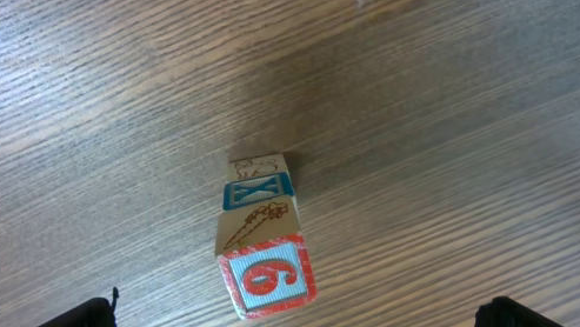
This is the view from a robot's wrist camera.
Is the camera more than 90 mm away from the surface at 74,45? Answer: yes
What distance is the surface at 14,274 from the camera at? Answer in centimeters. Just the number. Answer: 21.5
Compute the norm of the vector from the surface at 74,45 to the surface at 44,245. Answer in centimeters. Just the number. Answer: 11.0
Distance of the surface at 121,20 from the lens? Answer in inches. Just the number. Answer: 7.1
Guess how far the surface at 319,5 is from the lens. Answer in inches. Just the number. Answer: 7.4
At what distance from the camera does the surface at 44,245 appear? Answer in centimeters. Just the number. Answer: 21.1
